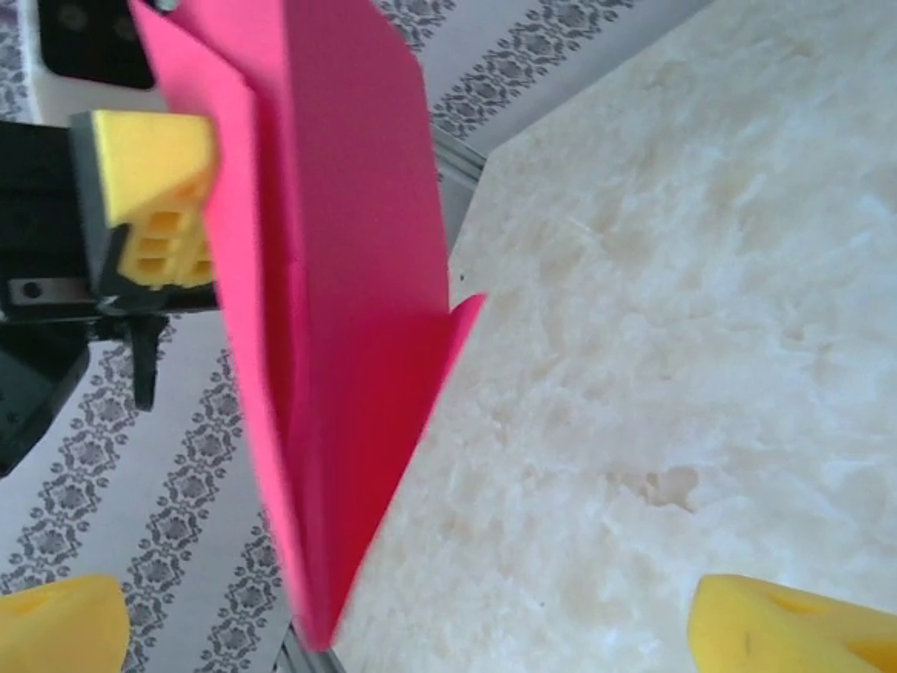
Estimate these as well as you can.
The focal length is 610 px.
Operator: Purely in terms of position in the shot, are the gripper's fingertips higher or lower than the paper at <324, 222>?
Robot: lower
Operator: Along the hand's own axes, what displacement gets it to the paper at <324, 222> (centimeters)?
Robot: left: 1.9; up: 4.4; forward: 6.9
